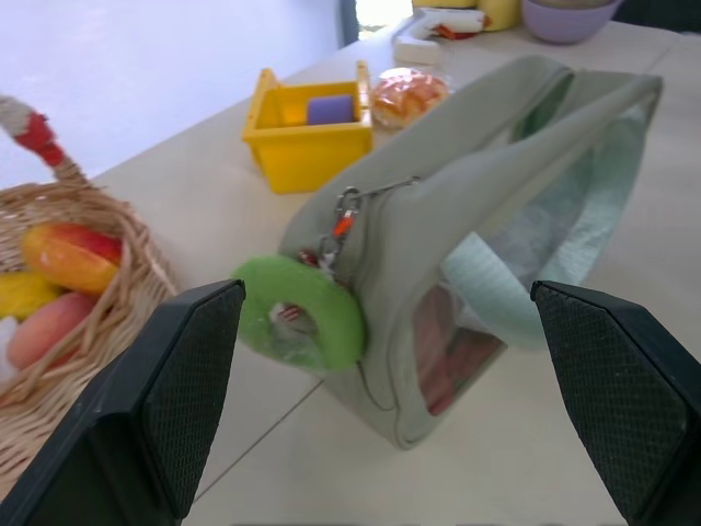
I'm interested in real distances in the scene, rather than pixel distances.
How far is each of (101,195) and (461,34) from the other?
0.60 m

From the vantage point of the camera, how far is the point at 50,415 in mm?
231

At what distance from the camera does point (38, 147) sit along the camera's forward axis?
11.30 inches

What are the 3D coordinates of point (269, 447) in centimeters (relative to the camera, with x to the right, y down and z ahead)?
(-5.4, 12.1, 28.3)

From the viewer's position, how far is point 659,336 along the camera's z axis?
2.72 inches

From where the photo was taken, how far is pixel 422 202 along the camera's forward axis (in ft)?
0.62

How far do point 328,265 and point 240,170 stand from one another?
336 millimetres

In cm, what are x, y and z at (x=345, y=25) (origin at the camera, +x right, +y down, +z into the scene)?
(-1.3, -52.5, 94.0)

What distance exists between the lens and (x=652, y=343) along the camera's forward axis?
0.07 meters

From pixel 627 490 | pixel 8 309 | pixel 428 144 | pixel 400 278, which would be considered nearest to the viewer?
pixel 627 490

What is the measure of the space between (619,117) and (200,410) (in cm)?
28.5

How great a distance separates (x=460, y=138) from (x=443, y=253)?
9.5 centimetres

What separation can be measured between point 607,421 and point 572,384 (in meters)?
0.01

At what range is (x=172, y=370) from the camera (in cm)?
6.6

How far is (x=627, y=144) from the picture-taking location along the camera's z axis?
0.26m

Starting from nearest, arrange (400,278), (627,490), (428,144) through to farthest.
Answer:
1. (627,490)
2. (400,278)
3. (428,144)

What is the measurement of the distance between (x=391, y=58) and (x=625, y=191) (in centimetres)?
48.6

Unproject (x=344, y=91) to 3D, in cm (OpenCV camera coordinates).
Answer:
(-0.8, -20.4, 50.7)

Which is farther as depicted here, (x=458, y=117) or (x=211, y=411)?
(x=458, y=117)

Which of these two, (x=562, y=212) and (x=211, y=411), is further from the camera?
(x=562, y=212)

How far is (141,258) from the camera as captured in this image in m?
0.28

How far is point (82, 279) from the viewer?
0.997 ft

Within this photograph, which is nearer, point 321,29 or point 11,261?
point 11,261
